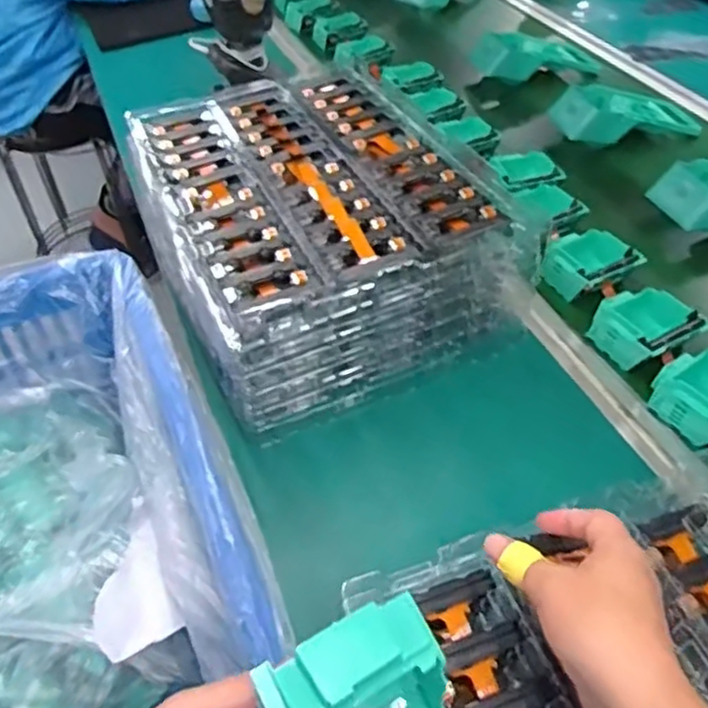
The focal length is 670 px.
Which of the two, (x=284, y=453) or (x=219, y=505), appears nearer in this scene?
(x=219, y=505)

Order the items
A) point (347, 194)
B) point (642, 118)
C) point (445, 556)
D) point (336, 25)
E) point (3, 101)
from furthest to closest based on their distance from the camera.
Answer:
point (3, 101), point (336, 25), point (642, 118), point (347, 194), point (445, 556)

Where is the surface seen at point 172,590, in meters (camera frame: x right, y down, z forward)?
(-0.130, 0.170, 0.481)

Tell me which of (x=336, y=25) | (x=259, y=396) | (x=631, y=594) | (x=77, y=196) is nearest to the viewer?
(x=631, y=594)

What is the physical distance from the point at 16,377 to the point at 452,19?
1034mm

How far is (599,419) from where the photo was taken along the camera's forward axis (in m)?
0.57

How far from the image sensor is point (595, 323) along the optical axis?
63.1cm

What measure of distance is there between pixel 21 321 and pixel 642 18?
3.990ft

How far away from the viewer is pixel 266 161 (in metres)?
0.64

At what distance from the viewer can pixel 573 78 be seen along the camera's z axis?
1.06 m

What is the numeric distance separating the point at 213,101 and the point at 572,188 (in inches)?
17.85

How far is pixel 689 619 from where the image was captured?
1.297ft

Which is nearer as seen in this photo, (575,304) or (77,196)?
(575,304)

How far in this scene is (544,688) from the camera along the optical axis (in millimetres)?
365

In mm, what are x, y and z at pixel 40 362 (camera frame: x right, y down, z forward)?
(-315, 8, 673)

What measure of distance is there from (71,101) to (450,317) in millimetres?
1182

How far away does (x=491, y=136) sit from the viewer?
2.796 ft

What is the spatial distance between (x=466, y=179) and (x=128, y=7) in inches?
42.22

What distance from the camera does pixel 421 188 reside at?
598mm

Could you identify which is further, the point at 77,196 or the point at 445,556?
the point at 77,196

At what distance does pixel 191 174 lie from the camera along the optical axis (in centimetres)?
63.0

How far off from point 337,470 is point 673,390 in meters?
0.29

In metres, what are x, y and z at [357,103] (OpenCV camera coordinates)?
(0.003, -0.266, 0.717)
